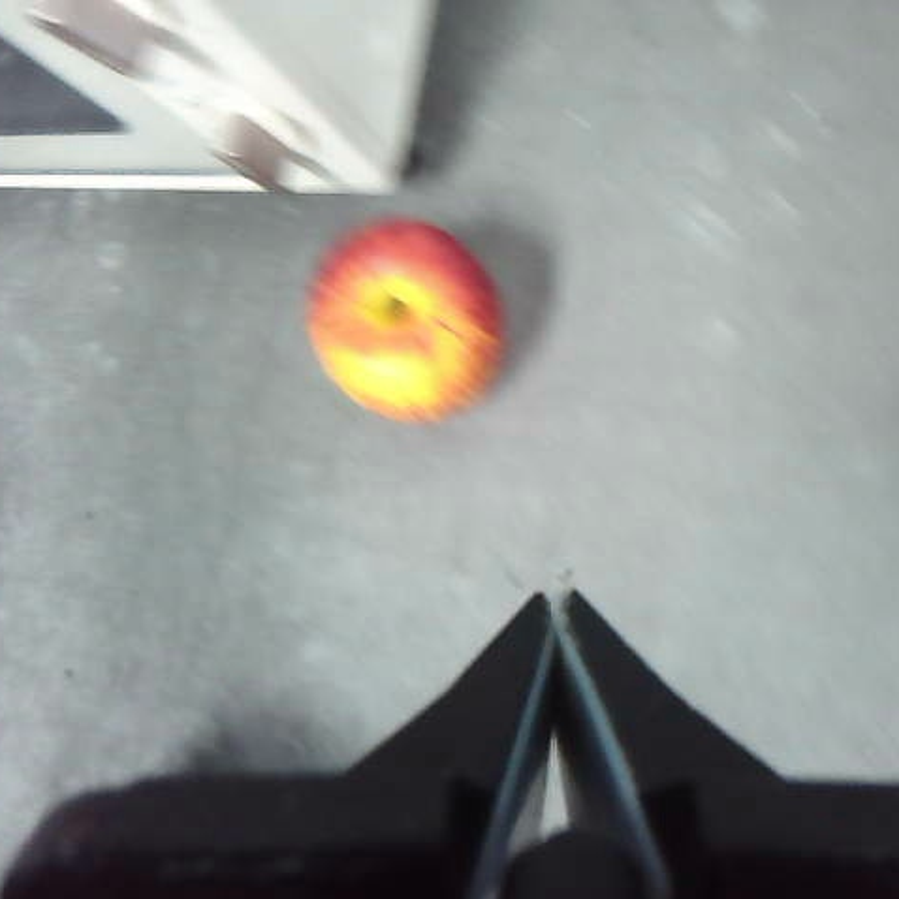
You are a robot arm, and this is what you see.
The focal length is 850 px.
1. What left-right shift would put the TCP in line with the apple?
Left 0.058 m.
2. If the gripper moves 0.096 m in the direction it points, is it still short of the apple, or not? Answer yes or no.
Yes.
